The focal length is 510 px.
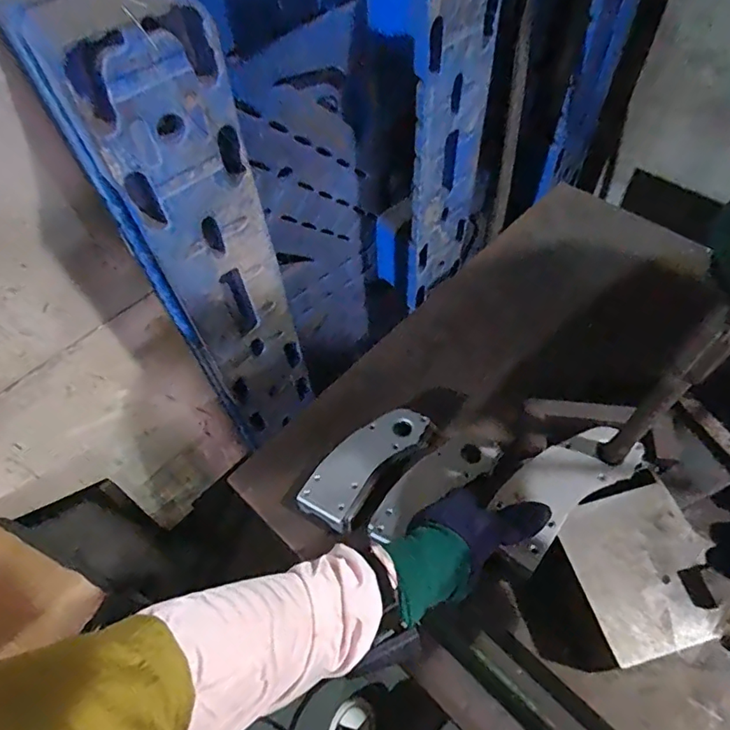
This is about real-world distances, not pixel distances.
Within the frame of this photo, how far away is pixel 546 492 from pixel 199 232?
18.51 inches

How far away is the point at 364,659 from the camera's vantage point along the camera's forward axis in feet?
1.338

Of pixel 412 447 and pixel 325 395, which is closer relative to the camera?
pixel 412 447

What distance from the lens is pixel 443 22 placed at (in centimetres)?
63.5

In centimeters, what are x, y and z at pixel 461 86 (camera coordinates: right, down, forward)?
(13.9, -40.3, 73.4)

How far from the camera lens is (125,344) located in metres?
0.843

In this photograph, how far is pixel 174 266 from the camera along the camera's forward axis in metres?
0.609

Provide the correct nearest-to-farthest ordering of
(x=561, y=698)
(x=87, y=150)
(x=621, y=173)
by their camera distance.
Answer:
(x=561, y=698) < (x=87, y=150) < (x=621, y=173)

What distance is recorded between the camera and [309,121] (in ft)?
2.459

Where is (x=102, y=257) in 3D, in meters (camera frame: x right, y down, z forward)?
(-0.385, -0.158, 0.745)

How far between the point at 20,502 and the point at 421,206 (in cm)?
84.3

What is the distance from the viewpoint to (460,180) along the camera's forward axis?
88.3cm

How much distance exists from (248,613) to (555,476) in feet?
0.988

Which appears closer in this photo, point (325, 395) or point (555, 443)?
point (555, 443)

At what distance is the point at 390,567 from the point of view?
403mm

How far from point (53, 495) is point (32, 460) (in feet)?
0.334

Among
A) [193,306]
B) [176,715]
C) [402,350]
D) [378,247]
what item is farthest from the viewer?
[378,247]

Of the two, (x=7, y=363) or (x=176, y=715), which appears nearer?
(x=176, y=715)

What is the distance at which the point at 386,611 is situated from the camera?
1.280 feet

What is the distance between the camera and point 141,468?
1070 mm

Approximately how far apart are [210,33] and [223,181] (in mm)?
143

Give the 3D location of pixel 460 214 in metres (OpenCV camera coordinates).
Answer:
(0.181, -0.283, 0.957)

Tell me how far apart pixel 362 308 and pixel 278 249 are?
0.328m
